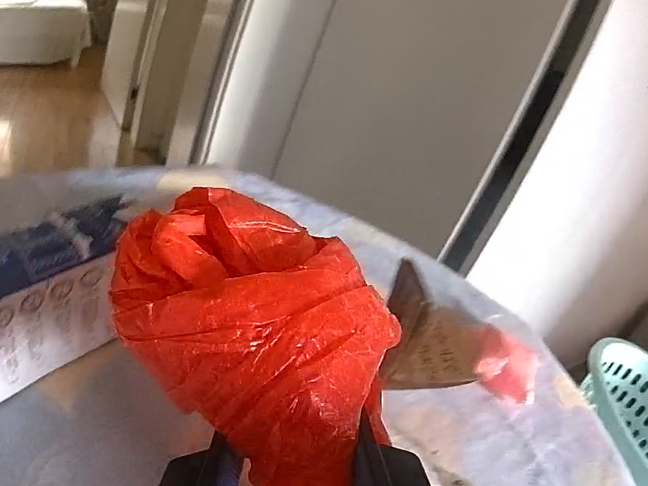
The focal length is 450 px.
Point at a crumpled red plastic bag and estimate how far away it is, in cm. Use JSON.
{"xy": [252, 320], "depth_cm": 9.6}
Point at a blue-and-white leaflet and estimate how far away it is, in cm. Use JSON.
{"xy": [1, 304], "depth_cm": 13.3}
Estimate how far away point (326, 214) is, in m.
0.355
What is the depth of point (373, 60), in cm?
75.4
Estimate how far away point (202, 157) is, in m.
0.985
